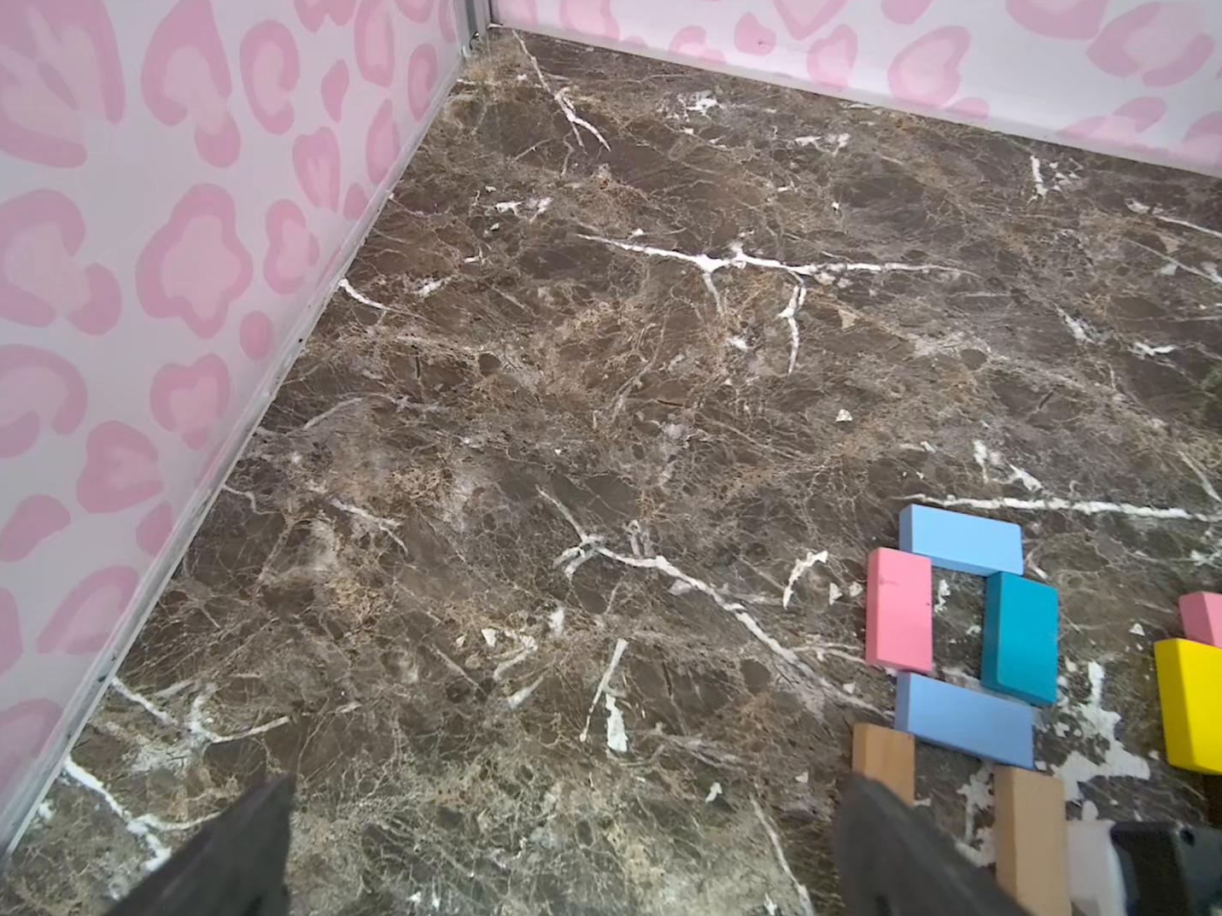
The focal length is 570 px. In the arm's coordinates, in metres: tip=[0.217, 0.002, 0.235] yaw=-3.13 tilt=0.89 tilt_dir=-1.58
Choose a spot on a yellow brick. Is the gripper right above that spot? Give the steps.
Yellow brick: at (1204, 715)
Going straight down, the gripper lands at: (551, 775)
Error right in the picture ≈ 0.332 m
Error up in the picture ≈ 0.025 m
Picture right, in the arm's axes = (cos(yaw), sin(yaw)) = (cos(-3.13), sin(-3.13)) = (-1.000, -0.012)
Picture up, in the arm's axes = (-sin(yaw), cos(yaw)) = (0.012, -1.000)
Move = error right × picture right + error up × picture up = 0.332 × (-1.000, -0.012) + 0.025 × (0.012, -1.000) = (-0.332, -0.029) m
New position = tip + move = (0.217, 0.002) + (-0.332, -0.029) = (-0.115, -0.027) m
Distance to move = √((-0.332)² + (-0.029)²) = 0.333 m
Lined up (within 0.02 m)? 0.333 ≥ 0.02, so no
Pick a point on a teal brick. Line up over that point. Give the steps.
Teal brick: at (1019, 635)
Going straight down, the gripper lands at: (551, 775)
Error right in the picture ≈ 0.252 m
Error up in the picture ≈ 0.063 m
Picture right, in the arm's axes = (cos(yaw), sin(yaw)) = (cos(-3.13), sin(-3.13)) = (-1.000, -0.012)
Picture up, in the arm's axes = (-sin(yaw), cos(yaw)) = (0.012, -1.000)
Move = error right × picture right + error up × picture up = 0.252 × (-1.000, -0.012) + 0.063 × (0.012, -1.000) = (-0.251, -0.066) m
New position = tip + move = (0.217, 0.002) + (-0.251, -0.066) = (-0.034, -0.064) m
Distance to move = √((-0.251)² + (-0.066)²) = 0.260 m
Already lined up (within 0.02 m)? 0.260 ≥ 0.02, so no
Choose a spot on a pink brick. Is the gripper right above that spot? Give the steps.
Pink brick: at (900, 608)
Going straight down, the gripper lands at: (551, 775)
Error right in the picture ≈ 0.191 m
Error up in the picture ≈ 0.077 m
Picture right, in the arm's axes = (cos(yaw), sin(yaw)) = (cos(-3.13), sin(-3.13)) = (-1.000, -0.012)
Picture up, in the arm's axes = (-sin(yaw), cos(yaw)) = (0.012, -1.000)
Move = error right × picture right + error up × picture up = 0.191 × (-1.000, -0.012) + 0.077 × (0.012, -1.000) = (-0.190, -0.079) m
New position = tip + move = (0.217, 0.002) + (-0.190, -0.079) = (0.027, -0.077) m
Distance to move = √((-0.190)² + (-0.079)²) = 0.206 m
Lined up (within 0.02 m)? 0.206 ≥ 0.02, so no
